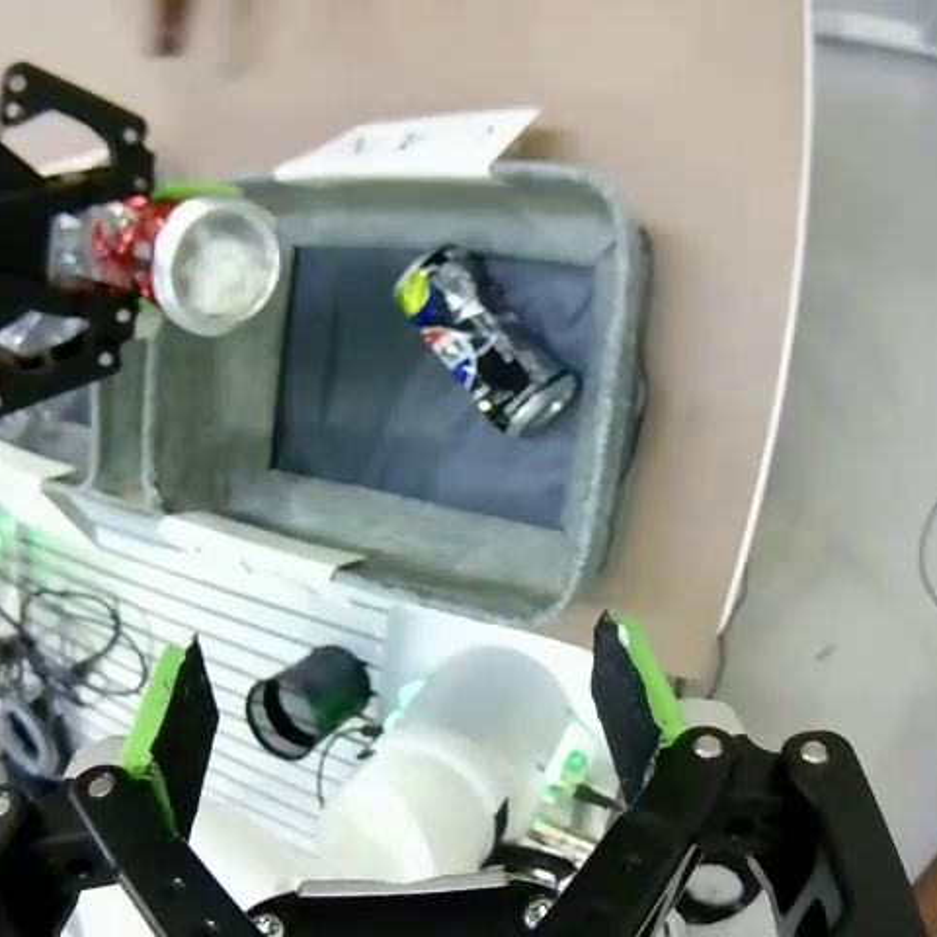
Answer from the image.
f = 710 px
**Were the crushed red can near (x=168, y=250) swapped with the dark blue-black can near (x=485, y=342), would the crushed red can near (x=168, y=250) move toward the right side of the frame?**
Yes

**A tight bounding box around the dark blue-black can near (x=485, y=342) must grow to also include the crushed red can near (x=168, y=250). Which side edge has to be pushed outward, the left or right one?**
Left

